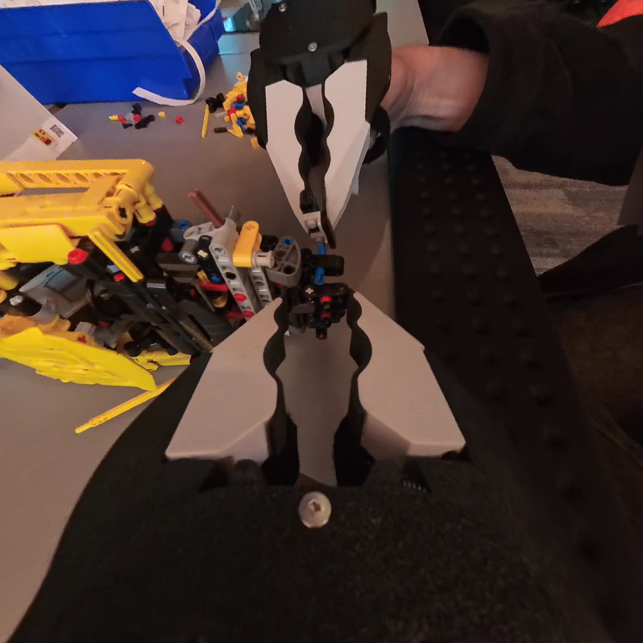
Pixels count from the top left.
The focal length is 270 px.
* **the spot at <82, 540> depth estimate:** 4.9 cm
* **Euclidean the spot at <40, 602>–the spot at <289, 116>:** 21.1 cm
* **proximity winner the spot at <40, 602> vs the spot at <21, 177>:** the spot at <40, 602>
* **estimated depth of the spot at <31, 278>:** 11.9 cm
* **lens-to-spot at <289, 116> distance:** 16.5 cm
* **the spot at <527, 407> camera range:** 14.8 cm
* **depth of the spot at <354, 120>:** 15.4 cm
